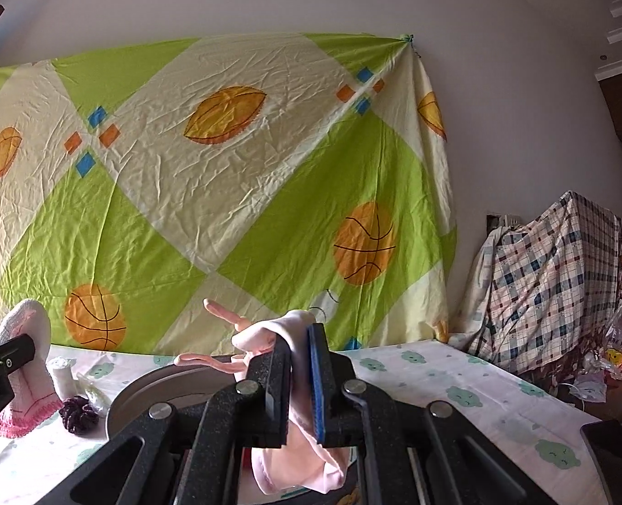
From where the picture was taken, the surface at (348,68) is about 52.3 cm away.
The extra depth of the surface at (107,124) over the pink cloth at pixel (293,461) is 28.9 cm.
The pink cloth at pixel (293,461) lies at a distance from the surface at (187,77) of about 59.7 cm.
